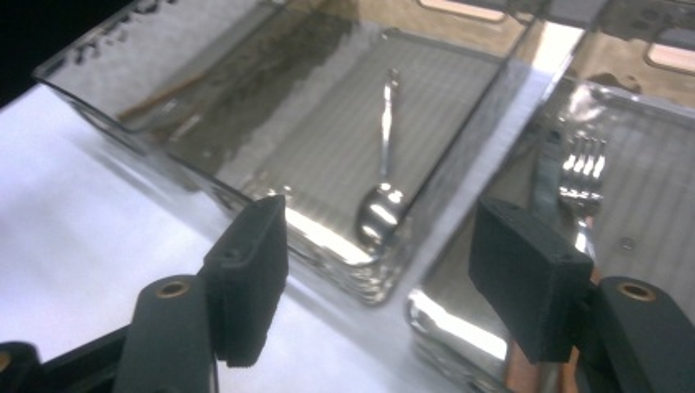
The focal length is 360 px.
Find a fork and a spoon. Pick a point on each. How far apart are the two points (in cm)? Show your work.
Fork: pixel (581, 195), depth ≈ 23.9 cm
Spoon: pixel (382, 207), depth ≈ 26.0 cm
Gap across the image ≈ 13.2 cm
Depth gap = 26.0 − 23.9 = 2.1 cm
Total distance = √(gap across the image² + depth gap²) = √(13.2² + 2.1²) = 13.4 cm
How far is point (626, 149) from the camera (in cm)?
25.2
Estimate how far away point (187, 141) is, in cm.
23.0
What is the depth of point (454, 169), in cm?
22.0
